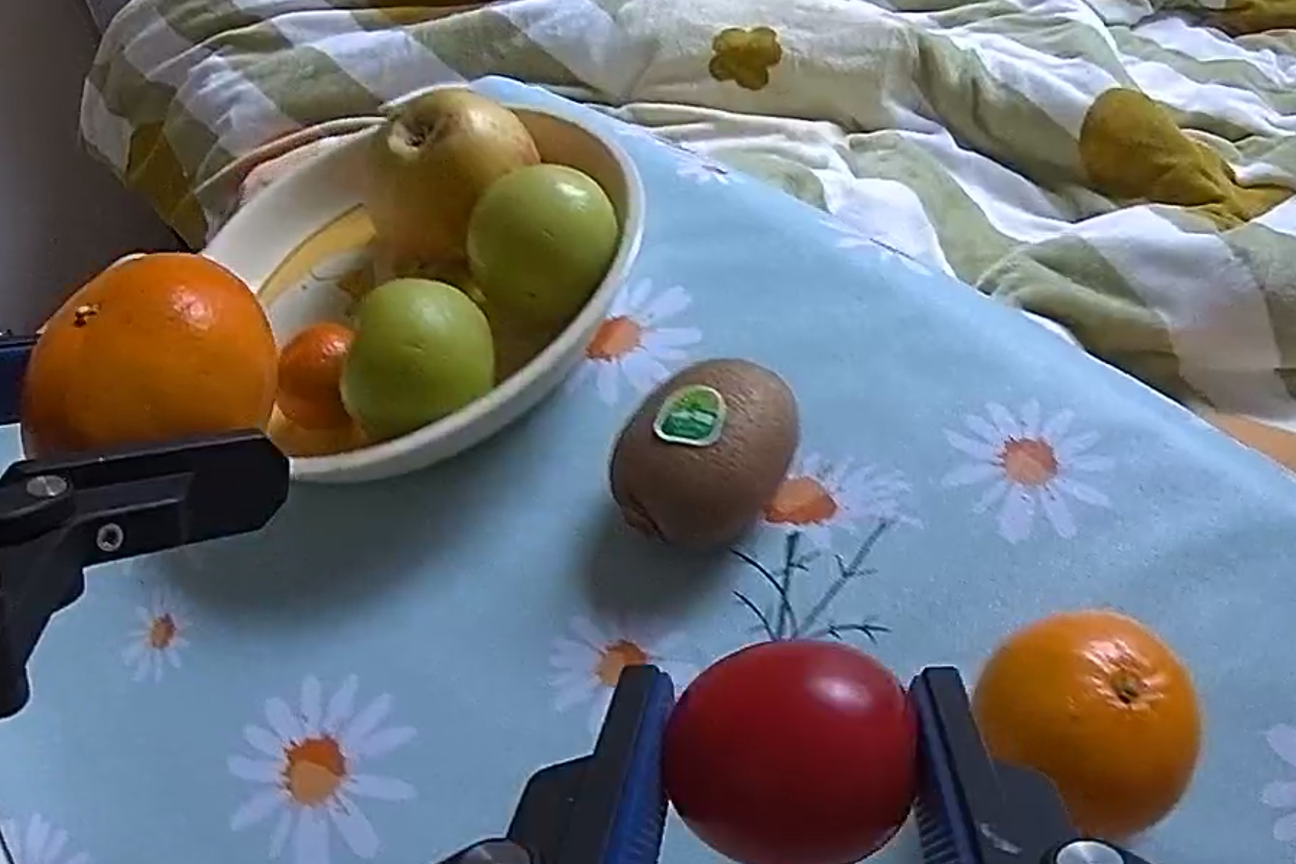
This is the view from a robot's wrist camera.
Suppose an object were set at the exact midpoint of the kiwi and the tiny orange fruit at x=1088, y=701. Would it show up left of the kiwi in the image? No
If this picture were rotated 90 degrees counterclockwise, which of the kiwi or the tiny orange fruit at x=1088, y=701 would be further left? The kiwi
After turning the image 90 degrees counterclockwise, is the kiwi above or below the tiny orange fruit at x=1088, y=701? Below
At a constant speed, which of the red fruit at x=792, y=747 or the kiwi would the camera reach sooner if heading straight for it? The red fruit
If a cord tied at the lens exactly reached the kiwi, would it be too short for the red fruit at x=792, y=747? No
